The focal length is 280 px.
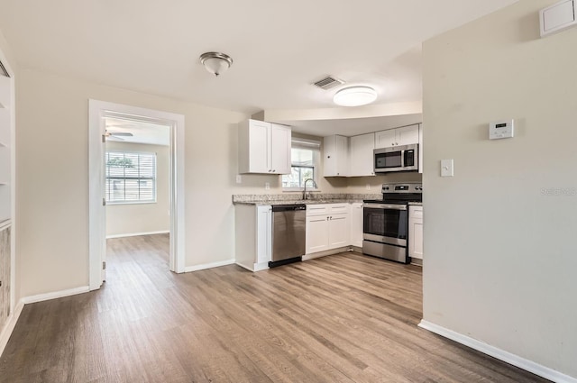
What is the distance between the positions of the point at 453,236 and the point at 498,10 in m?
1.49

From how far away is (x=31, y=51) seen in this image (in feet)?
7.53

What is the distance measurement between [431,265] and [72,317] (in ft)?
9.74

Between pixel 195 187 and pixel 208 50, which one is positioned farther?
pixel 195 187

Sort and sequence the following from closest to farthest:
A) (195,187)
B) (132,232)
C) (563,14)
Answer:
(563,14), (195,187), (132,232)

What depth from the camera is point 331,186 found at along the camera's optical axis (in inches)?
211

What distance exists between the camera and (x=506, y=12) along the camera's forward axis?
1.71 m

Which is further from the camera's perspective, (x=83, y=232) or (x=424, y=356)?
(x=83, y=232)

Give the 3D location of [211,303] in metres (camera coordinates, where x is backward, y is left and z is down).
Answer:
(-2.63, 0.74, 1.07)

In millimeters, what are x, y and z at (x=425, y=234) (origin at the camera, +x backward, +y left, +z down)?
(-2119, -1059, 333)

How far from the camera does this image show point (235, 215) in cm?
409

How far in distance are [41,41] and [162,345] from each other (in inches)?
97.6

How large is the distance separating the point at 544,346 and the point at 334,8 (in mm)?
2371

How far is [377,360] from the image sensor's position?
1739 mm

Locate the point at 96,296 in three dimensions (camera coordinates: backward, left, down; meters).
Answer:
(-2.80, 1.95, 1.08)

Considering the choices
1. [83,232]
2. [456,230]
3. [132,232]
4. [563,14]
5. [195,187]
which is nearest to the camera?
[563,14]

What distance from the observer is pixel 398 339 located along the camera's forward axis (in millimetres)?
1975

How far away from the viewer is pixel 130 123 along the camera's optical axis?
475 centimetres

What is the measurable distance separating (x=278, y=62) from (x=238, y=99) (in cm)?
116

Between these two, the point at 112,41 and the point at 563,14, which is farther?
the point at 112,41

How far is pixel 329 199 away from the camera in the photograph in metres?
5.14

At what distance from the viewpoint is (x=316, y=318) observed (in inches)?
90.5

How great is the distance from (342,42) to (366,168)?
9.72ft
